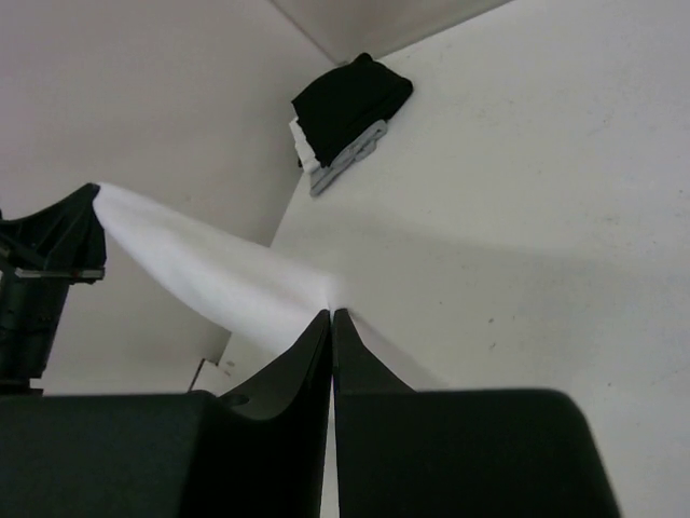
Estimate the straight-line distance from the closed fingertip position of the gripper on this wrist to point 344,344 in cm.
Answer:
4.2

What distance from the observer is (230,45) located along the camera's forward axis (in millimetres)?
842

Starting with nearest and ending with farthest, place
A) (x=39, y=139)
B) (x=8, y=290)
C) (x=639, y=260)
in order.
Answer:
(x=639, y=260), (x=8, y=290), (x=39, y=139)

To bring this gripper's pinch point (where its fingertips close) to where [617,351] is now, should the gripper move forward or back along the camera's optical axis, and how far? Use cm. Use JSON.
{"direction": "forward", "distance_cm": 19.4}

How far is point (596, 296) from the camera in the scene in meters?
0.373

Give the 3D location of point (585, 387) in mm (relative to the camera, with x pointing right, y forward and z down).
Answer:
(199, 350, 104)

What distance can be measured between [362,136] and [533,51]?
29.0 centimetres

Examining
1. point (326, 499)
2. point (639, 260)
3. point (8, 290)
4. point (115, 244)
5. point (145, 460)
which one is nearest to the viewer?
point (145, 460)

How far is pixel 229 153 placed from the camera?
2.819ft

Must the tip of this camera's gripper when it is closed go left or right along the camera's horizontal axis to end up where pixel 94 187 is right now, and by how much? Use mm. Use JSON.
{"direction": "left", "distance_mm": 226}

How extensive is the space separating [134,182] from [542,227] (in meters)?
0.671

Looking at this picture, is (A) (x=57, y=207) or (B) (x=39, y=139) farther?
(B) (x=39, y=139)

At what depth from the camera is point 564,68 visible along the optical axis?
1.651 feet

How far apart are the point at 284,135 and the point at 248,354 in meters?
0.480

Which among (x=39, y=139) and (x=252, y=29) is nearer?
(x=39, y=139)

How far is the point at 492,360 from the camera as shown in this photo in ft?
1.376

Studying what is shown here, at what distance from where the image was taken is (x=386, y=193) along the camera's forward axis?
65.8cm

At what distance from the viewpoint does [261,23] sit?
2.888 feet

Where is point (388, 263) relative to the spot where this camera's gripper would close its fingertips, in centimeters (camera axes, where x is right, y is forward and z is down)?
(6.3, 43.8, -1.8)

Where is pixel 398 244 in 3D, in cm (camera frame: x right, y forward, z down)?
(7.1, 59.0, -2.6)

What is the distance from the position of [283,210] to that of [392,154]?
1.131 ft

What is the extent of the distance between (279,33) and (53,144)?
1.656ft

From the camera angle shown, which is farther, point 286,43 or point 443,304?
point 286,43

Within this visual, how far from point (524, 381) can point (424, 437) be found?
402 mm

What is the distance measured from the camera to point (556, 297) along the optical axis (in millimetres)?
398

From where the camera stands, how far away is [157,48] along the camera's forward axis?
0.757 m

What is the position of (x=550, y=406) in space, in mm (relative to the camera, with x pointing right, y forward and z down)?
(16, 33, 11)
